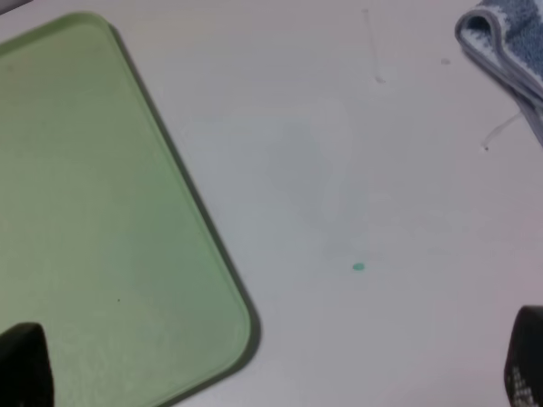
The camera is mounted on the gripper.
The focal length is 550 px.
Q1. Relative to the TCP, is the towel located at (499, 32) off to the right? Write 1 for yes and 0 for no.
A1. 1

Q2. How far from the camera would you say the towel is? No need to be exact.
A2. roughly 0.43 m

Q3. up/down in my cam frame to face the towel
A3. up

